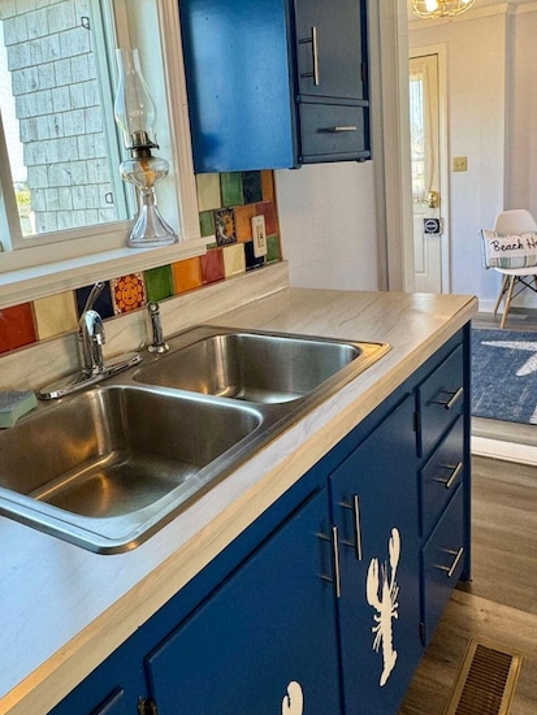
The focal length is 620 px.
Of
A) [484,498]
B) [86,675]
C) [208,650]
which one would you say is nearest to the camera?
[86,675]

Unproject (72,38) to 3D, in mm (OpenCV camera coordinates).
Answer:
(-483, -785, 1459)

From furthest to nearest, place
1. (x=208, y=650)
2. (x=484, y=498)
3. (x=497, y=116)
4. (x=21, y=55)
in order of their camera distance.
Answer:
(x=497, y=116)
(x=484, y=498)
(x=21, y=55)
(x=208, y=650)

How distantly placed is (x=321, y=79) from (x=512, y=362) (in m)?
2.84

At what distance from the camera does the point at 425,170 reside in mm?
5256

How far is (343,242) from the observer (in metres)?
2.42

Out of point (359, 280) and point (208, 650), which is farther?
point (359, 280)

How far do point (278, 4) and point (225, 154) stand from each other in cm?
37

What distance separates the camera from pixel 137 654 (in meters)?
0.69

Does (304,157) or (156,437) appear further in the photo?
(304,157)

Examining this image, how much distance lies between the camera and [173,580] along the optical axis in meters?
0.71

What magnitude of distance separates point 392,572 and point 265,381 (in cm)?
52

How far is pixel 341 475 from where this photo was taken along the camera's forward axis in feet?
3.65

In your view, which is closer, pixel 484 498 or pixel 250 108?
pixel 250 108

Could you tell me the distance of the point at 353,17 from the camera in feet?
5.35

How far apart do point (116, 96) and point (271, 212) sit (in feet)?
2.11

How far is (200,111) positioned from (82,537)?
118 cm

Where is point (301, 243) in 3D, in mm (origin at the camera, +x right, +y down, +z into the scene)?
(113, -399, 2131)

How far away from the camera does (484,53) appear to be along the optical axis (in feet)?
15.5

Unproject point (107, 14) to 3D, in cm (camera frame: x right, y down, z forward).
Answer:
(-41, -87, 150)

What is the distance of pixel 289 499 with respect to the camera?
965mm

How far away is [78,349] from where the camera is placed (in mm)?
1328

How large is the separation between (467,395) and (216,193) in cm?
94
